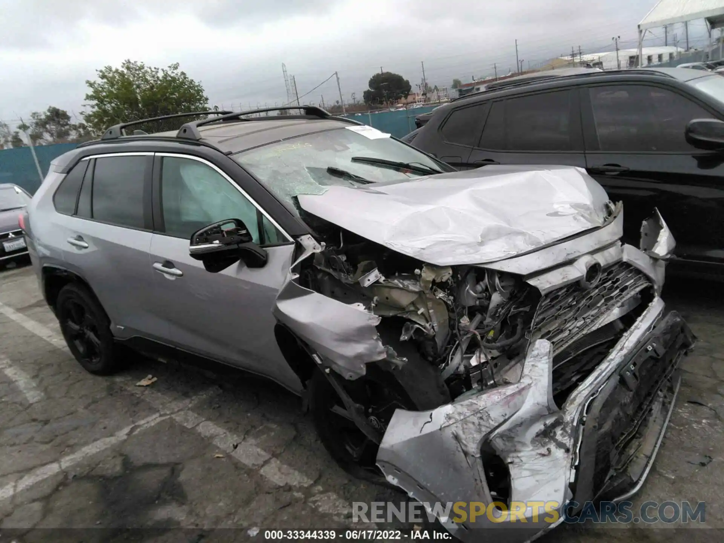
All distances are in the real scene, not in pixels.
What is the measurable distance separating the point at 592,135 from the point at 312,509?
3539mm

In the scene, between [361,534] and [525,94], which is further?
[525,94]

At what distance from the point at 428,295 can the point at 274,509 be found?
135 centimetres

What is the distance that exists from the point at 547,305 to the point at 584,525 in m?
0.94

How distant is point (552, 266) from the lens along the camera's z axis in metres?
2.23

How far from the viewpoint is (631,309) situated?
2.77m

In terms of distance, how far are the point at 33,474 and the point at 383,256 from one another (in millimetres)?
2491

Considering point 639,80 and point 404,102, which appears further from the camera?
point 404,102

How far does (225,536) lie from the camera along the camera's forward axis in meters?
2.49

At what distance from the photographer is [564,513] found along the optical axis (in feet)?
6.16

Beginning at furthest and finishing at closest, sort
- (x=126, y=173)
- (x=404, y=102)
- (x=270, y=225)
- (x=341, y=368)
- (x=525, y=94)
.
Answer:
(x=404, y=102) → (x=525, y=94) → (x=126, y=173) → (x=270, y=225) → (x=341, y=368)

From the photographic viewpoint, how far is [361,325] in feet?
6.90

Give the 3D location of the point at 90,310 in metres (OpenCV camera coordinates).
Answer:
(-2.03, 0.29, 4.00)

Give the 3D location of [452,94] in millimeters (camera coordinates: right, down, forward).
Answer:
(5608, -10947, 33062)

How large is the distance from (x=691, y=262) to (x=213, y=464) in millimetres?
3463

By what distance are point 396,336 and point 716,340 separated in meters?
2.66

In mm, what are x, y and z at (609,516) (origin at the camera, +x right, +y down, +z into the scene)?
(1066, 1053, 2303)

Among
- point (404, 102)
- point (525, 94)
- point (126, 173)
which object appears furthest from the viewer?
point (404, 102)

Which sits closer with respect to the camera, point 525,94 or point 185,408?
point 185,408

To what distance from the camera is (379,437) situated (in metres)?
2.34

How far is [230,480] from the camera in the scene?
288 cm

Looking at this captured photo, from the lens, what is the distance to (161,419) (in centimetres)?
358

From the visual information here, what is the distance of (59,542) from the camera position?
8.45 ft
